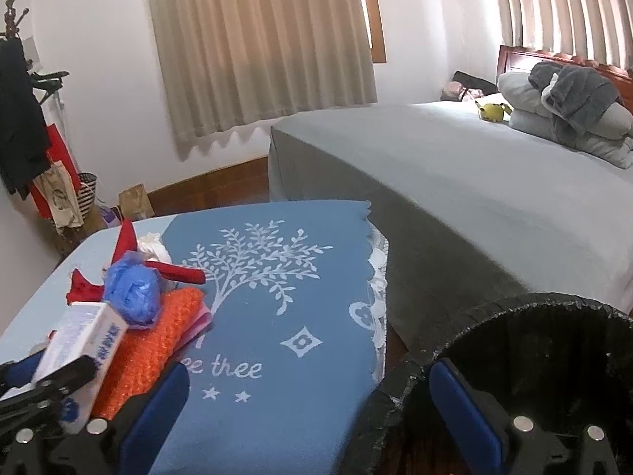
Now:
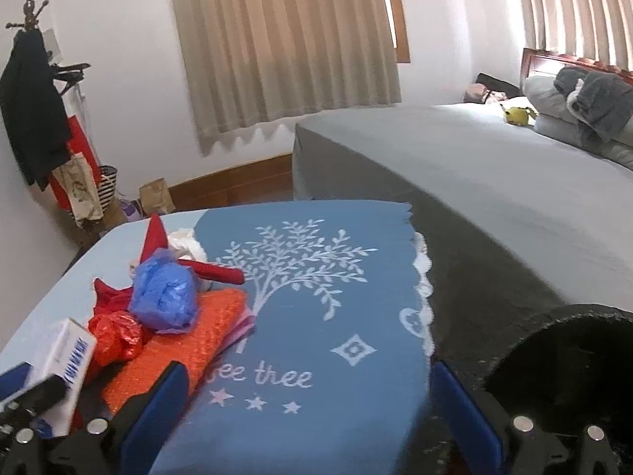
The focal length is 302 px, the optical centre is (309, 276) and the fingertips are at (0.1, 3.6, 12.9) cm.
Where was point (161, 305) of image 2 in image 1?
[127, 303]
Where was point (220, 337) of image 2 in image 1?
[179, 333]
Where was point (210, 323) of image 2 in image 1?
[170, 320]
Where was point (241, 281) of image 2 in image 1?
[203, 281]
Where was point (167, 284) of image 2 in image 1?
[133, 283]
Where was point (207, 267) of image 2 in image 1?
[171, 268]
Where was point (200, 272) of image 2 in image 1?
[165, 272]
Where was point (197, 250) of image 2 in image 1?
[162, 253]
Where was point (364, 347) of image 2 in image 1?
[311, 339]
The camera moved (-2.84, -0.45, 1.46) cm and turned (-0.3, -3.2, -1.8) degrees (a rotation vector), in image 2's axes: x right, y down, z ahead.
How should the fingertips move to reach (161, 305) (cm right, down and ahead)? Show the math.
Same point in image 1: (127, 303)
Lens distortion: too large to triangulate
Depth by eye ≈ 22.3 cm
Right of the camera ≈ -12.1 cm
Down from the camera ≈ 2.4 cm
Offset = (right, down, depth) - fingertips = (-12.1, 2.4, 22.3) - (0.1, 3.6, 12.9) = (-12.2, -1.2, 9.4) cm
Between the fingers? no
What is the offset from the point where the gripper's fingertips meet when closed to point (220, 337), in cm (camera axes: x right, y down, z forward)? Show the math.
Same point in image 1: (179, 333)
Lens distortion: too large to triangulate
Depth by eye ≈ 22.1 cm
Right of the camera ≈ -6.9 cm
Down from the camera ≈ 4.7 cm
Offset = (right, down, depth) - fingertips = (-6.9, 4.7, 22.1) - (0.1, 3.6, 12.9) = (-7.0, 1.1, 9.2) cm
Between the fingers? no
